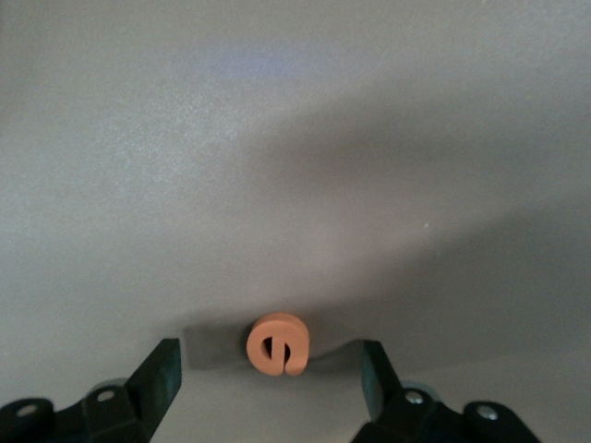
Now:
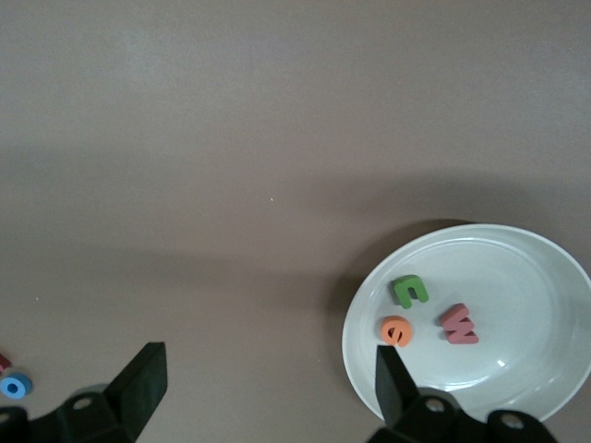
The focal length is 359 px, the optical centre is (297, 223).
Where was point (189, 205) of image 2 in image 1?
[573, 240]
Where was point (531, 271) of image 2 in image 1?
out of view
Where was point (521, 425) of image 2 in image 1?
on the gripper
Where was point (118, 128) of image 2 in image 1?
[380, 145]
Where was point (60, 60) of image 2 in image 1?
[226, 61]
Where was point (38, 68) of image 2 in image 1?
[189, 98]
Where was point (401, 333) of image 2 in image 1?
out of view
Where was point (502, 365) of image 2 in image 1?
out of view
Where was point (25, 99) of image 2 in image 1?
[181, 169]
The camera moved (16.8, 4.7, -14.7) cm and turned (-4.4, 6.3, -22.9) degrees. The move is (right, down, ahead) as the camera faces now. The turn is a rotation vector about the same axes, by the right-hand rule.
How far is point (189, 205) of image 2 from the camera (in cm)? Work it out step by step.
In image 1: (573, 240)
Lens distortion: small
With the camera's turn undone = (573, 240) rotated by (4.4, -6.3, 22.9) degrees = (493, 303)
Shift in x = 493 − 189 = 304 px
Pixels from centre = 493 − 297 = 196 px
Depth = (focal length × move right − pixels from centre × move ahead) / shift = (359 × 16.8 − 196 × (-14.7)) / 304 = (6031.2 − (-2881.2)) / 304 = 8912.4 / 304 = 29.3 cm
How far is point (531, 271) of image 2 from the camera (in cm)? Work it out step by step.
In image 1: out of view, so can't triangulate
Depth by eye ≈ 27.8 cm
